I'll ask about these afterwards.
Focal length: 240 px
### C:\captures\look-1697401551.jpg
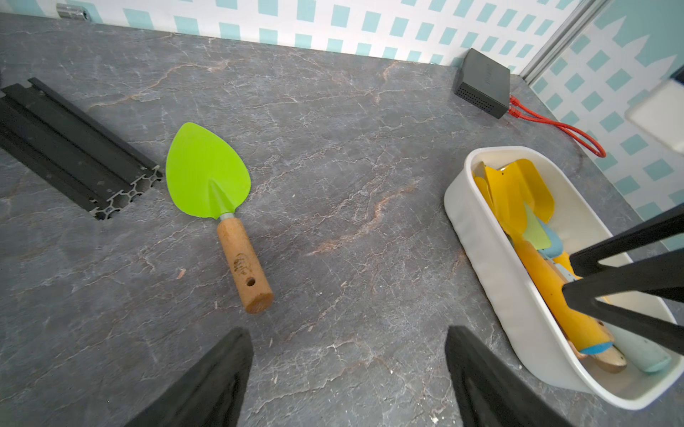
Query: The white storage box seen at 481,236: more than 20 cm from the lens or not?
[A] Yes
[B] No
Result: [A]
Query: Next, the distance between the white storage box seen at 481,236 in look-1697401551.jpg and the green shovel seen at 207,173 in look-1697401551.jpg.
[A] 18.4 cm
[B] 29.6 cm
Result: [B]
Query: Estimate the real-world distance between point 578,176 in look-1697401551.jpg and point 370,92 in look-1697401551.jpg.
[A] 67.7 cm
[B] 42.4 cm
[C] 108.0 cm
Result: [B]
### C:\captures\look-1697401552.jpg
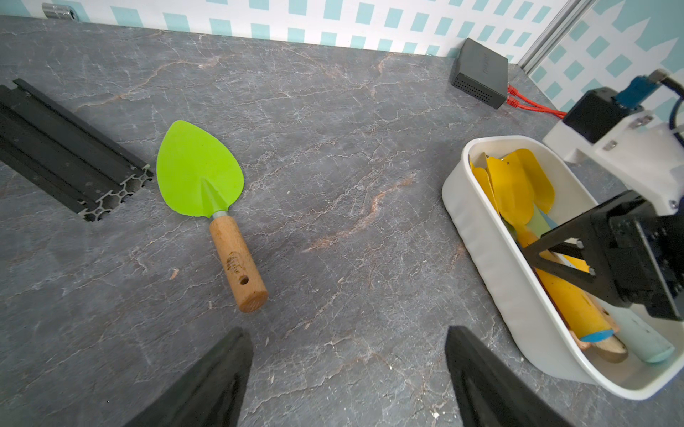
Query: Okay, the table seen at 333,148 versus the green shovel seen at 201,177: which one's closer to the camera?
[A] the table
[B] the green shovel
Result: [B]
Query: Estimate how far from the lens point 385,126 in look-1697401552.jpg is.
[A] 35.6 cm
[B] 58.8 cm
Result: [A]
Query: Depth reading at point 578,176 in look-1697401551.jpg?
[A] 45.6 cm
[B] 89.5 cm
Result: [A]
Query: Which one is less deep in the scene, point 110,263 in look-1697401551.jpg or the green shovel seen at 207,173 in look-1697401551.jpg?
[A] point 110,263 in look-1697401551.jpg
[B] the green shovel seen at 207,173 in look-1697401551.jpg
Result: [A]
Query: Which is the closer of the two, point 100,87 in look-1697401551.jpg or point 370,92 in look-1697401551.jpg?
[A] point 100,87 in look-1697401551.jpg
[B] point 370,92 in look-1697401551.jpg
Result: [A]
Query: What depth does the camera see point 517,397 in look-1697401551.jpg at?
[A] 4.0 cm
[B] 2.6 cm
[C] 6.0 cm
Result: [C]
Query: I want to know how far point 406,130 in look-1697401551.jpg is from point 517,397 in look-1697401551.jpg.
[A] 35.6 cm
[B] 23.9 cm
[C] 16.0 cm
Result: [A]
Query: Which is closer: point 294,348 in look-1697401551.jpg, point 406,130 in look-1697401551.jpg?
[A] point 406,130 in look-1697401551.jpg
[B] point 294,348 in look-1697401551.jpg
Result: [B]
